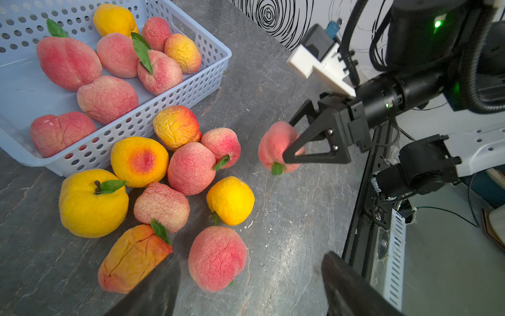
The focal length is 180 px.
Prompt: What's the remaining forward stroke to the rosy peach at (x=217, y=258)?
1. 7.0cm
2. 4.3cm
3. 2.6cm
4. 1.6cm
Response: 1. 7.0cm

Prompt: Is the pink peach at (x=273, y=142) less than 30cm from where the fingers end?
1. Yes
2. No
Response: 1. Yes

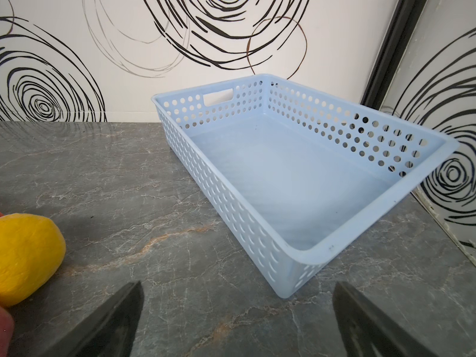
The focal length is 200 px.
Prompt: What's the remaining forward stroke to the rounded yellow peach at (x=10, y=256)?
1. 36.3cm
2. 4.5cm
3. 9.0cm
4. 18.1cm
Response: 2. 4.5cm

